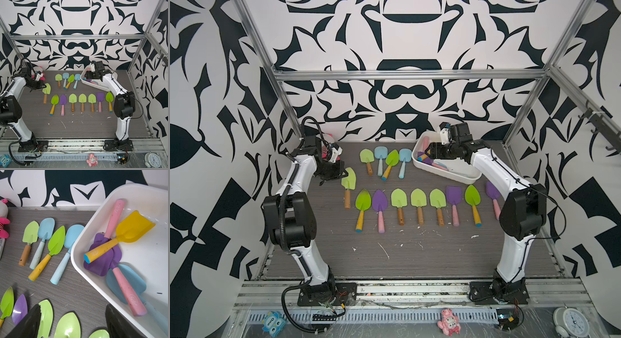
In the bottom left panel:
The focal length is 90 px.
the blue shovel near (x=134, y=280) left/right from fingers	14.4 centimeters right
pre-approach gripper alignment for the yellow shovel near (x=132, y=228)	15.1 centimeters right / 3.6 centimeters up
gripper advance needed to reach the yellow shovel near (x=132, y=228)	18.9 centimeters
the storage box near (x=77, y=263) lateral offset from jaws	0.4 centimeters right
